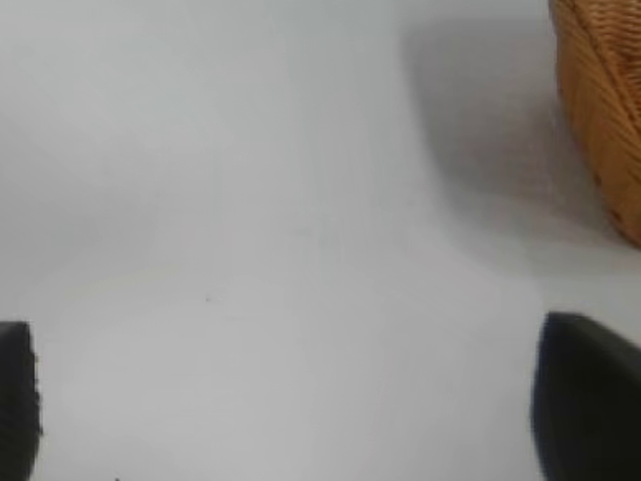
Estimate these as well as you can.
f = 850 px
the spot at pixel <518, 343> distance to camera: 41.8 centimeters
range the spot at pixel <241, 330> to the spot at pixel <544, 343>: 29.7 centimeters
3D dist the spot at pixel <518, 343> to the spot at pixel <177, 369>: 16.3 centimeters
depth reading for the spot at pixel <177, 369>: 39.5 centimeters
which nearer the spot at pixel <598, 48> vs the spot at pixel <544, 343>: The spot at pixel <544, 343>
the spot at pixel <56, 89> distance from the spot at pixel <598, 48>: 30.7 centimeters
